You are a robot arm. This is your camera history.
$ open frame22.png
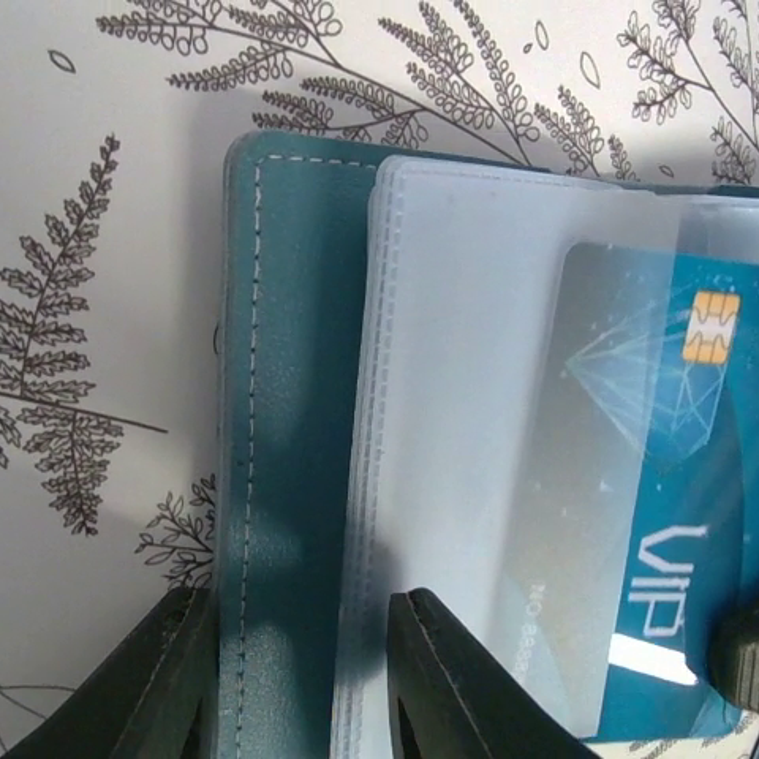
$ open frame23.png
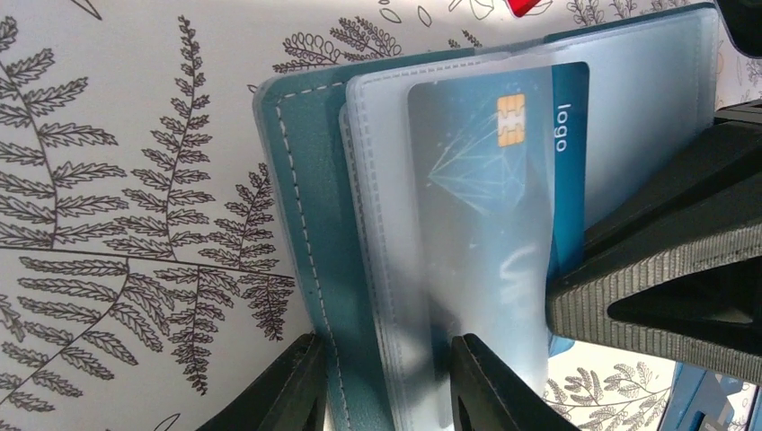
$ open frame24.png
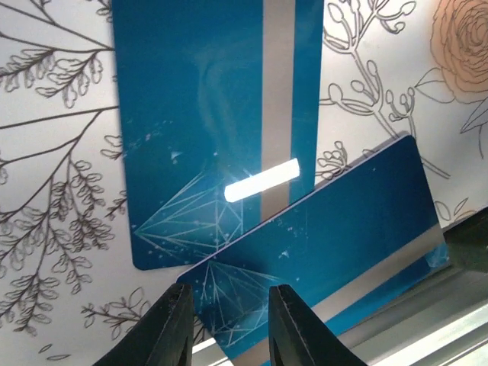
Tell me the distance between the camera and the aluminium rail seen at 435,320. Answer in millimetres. 125
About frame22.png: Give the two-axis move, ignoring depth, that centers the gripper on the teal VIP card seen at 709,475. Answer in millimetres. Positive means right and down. (+67, -9)
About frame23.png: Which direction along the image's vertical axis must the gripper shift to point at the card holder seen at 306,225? up
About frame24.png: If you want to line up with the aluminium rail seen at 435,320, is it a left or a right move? right
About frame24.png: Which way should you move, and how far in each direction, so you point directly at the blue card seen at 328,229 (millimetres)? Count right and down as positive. (+30, -14)
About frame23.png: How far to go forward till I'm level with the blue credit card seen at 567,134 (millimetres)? 26
